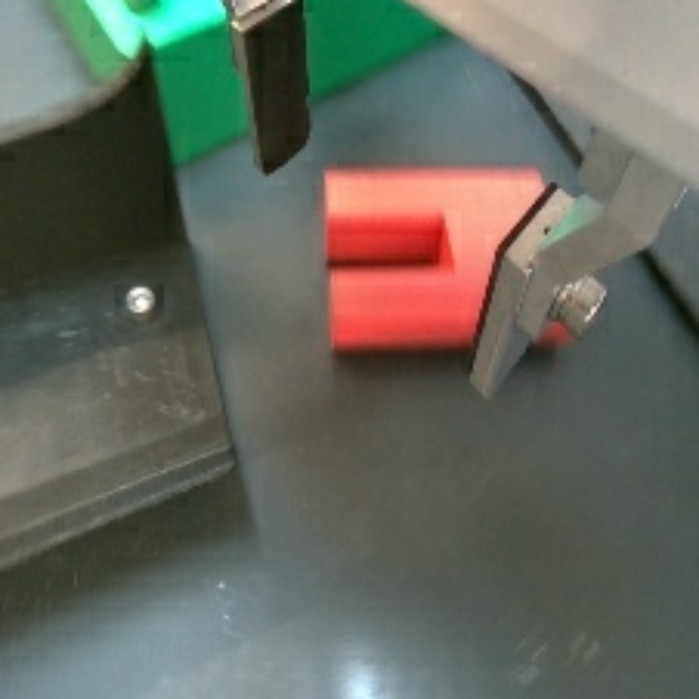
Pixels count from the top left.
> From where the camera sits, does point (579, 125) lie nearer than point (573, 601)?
no
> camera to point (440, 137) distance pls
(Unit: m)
0.267
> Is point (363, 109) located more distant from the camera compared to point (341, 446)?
yes
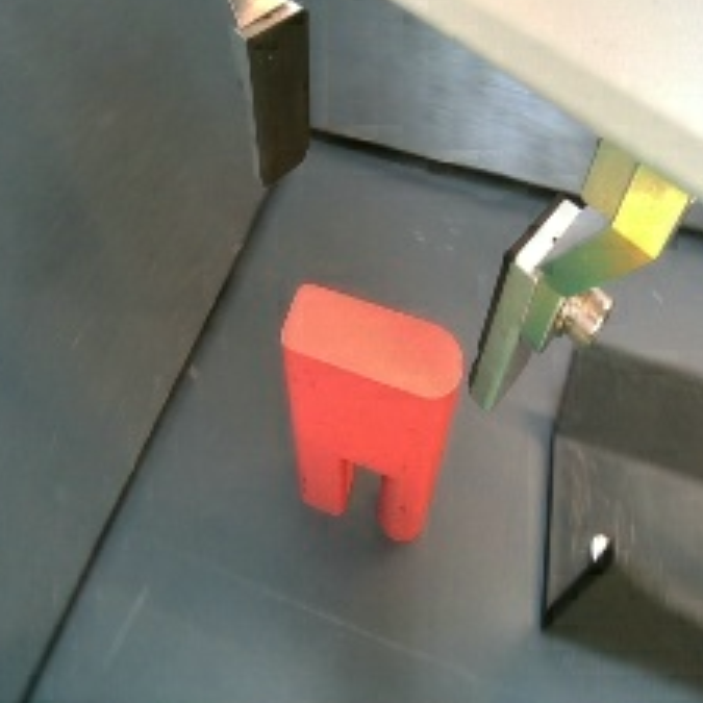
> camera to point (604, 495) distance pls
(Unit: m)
0.246
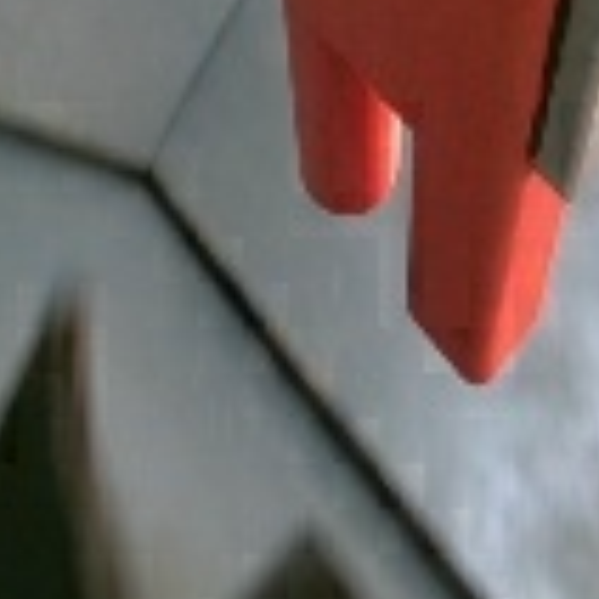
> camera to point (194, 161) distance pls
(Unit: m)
0.429
